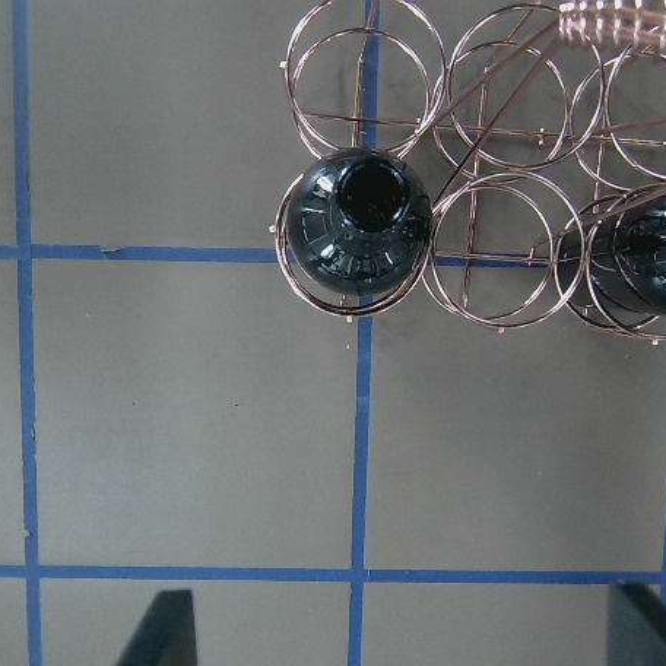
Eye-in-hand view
Along where the gripper points, the separation between its tips and the bottle at (358, 205) is 80 mm.
The sideways correction needed to align the end effector with the bottle at (358, 205) is 8 mm left.
Aligning the fingers with the bottle at (358, 205), as seen in the wrist camera, takes a vertical move of 102 mm up.
